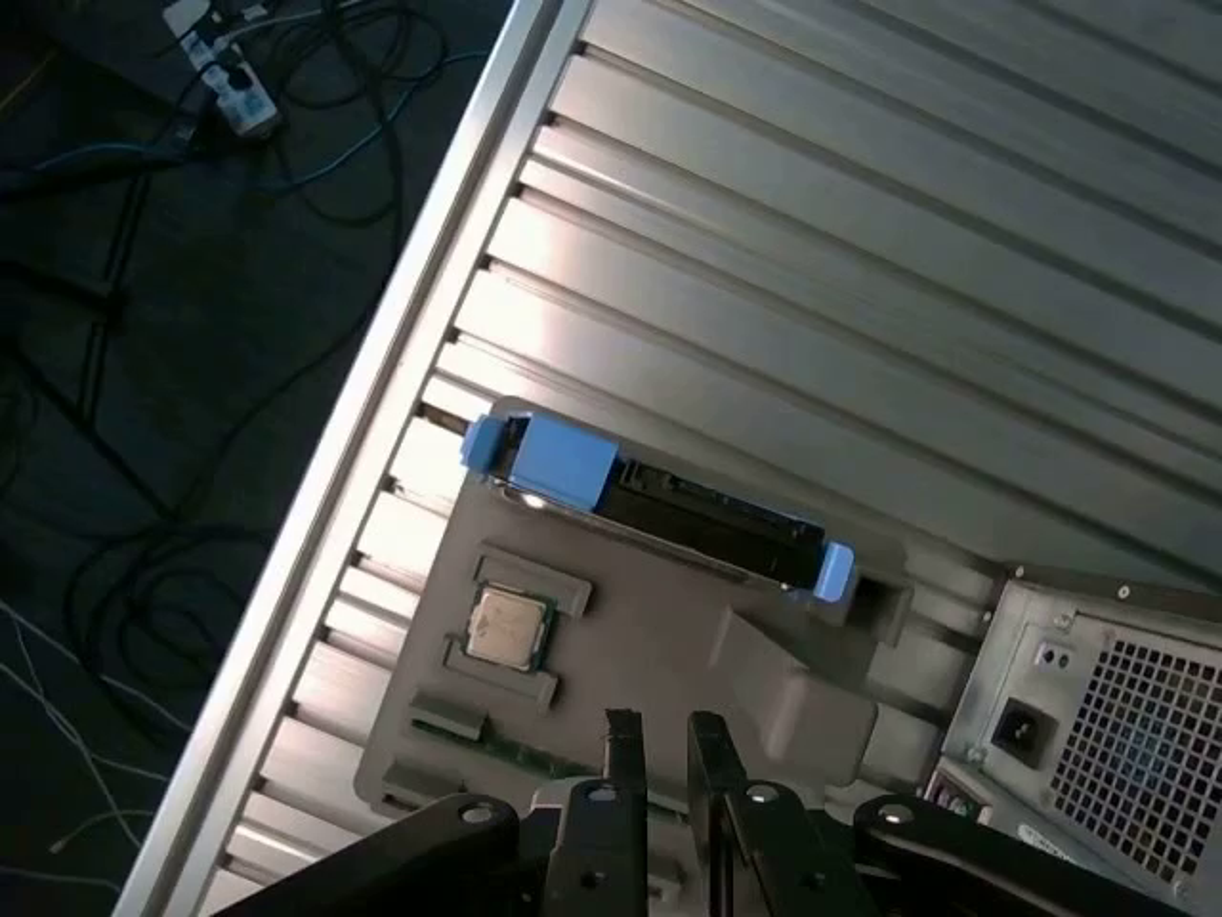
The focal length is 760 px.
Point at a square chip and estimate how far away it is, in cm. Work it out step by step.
Pixel: (506, 629)
Edges: (470, 616), (543, 638)
Span in pixels = sqrt((543 - 470)**2 + (638 - 616)**2) = 76 px
Real span ~ 3.6 cm
Distance = focal length * real span / span in pixels = 760 * 3.6 / 76 = 36.0 cm
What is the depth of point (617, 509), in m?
0.220
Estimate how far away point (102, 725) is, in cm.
120.4
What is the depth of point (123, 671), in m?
1.204
